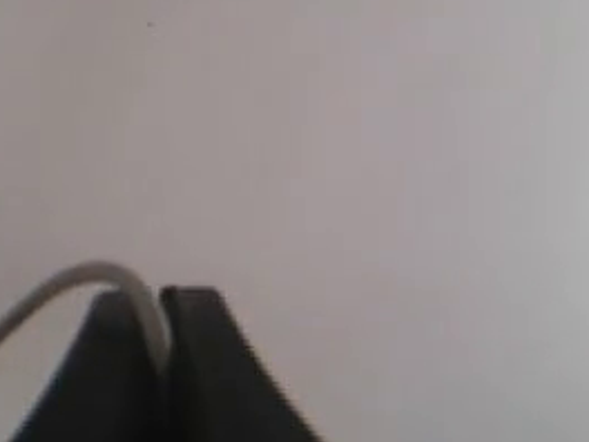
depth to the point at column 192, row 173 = 75.7cm
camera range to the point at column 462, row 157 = 89.5cm
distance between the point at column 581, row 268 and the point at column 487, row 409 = 17.4cm
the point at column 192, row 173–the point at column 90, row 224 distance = 7.9cm
